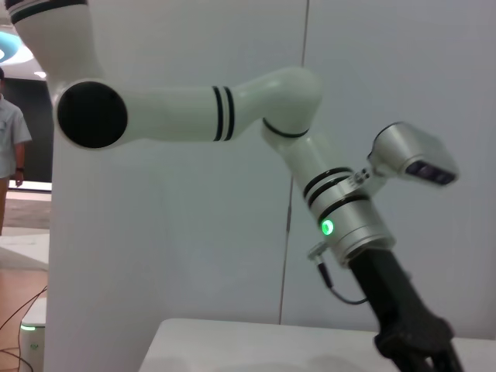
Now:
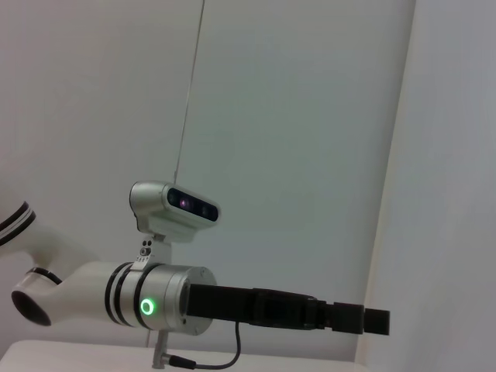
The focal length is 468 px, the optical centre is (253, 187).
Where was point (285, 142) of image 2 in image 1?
[406, 114]
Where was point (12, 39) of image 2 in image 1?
[141, 43]
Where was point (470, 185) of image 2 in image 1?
out of view
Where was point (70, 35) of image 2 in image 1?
[191, 32]
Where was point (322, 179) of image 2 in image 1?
[449, 149]
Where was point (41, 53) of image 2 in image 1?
[167, 53]
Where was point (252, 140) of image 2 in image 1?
[370, 115]
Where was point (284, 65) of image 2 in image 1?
[401, 33]
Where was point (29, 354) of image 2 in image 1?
[178, 328]
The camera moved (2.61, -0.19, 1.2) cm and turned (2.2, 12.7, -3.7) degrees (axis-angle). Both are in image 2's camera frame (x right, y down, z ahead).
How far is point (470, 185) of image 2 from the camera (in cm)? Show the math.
In image 1: out of view, so can't triangulate
Estimated depth ≈ 65.1 cm
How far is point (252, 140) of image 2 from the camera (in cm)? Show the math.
In image 1: (370, 115)
Lens distortion: small
Corrected for the turn = (370, 115) rotated by (-2.2, -12.7, 3.7) degrees = (267, 139)
Shift in x = 267 − 252 = 15 px
Pixels from centre = 267 − 253 = 14 px
Depth = (focal length × move right − pixels from centre × move ahead) / shift = (468 × 2.61 − 14 × 1.2) / 15 = (1221.48 − 16.8) / 15 = 1204.68 / 15 = 80.3 cm
